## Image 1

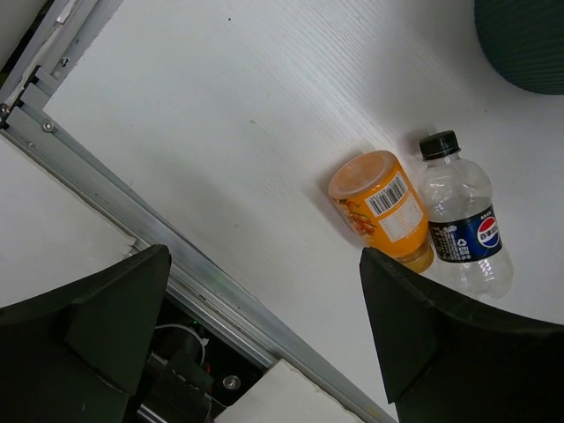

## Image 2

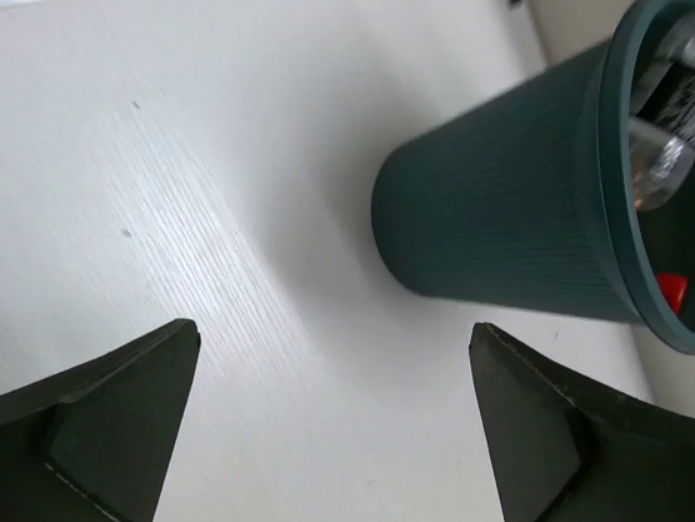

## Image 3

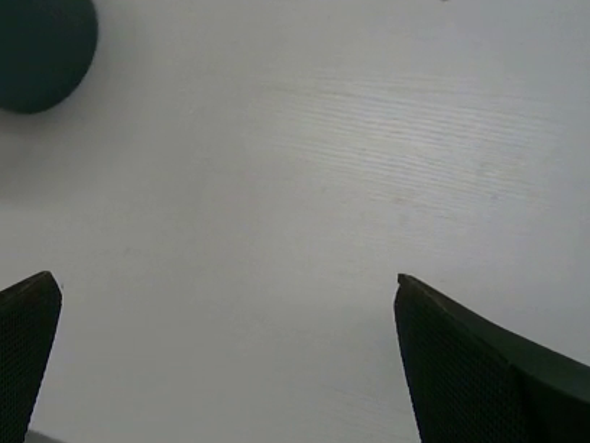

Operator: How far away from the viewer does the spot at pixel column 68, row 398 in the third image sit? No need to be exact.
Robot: 55 centimeters
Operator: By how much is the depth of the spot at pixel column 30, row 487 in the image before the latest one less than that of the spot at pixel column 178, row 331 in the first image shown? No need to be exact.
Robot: 29 centimeters
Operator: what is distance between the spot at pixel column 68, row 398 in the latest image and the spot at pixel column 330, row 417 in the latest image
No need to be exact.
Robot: 27 centimeters
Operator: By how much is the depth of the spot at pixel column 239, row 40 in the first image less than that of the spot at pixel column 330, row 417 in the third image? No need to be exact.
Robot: 18 centimeters
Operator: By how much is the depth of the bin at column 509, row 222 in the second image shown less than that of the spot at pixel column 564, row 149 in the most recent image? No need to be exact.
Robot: 14 centimeters
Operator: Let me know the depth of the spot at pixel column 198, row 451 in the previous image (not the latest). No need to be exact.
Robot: 36 centimeters
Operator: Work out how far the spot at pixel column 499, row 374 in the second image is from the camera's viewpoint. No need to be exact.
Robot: 12 centimeters
